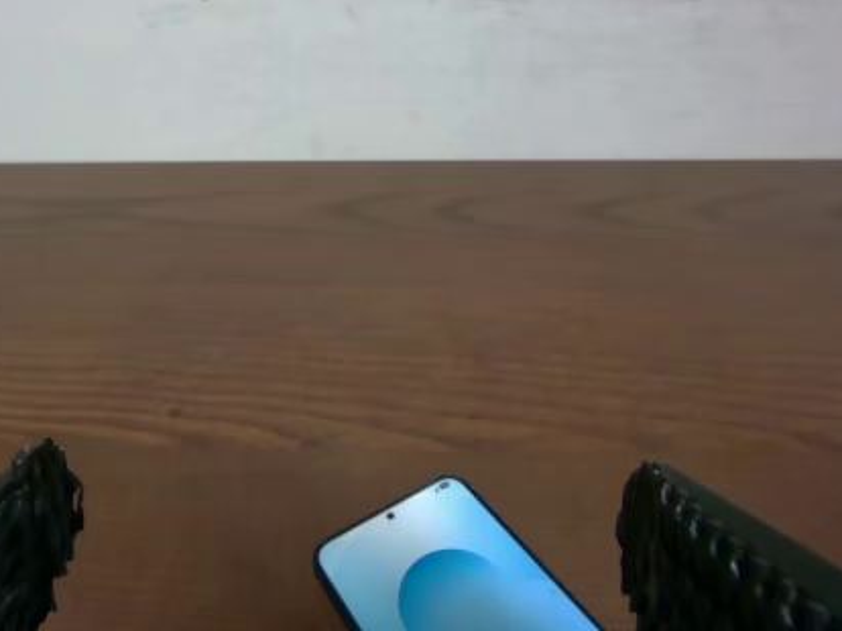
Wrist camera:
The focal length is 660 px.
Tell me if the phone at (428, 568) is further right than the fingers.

Yes.

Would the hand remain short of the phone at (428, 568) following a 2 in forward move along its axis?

Yes.

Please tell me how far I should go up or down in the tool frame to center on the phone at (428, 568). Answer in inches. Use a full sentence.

In the wrist camera image, the vertical offset of the phone at (428, 568) from the gripper's pointing line is 5.7 in down.

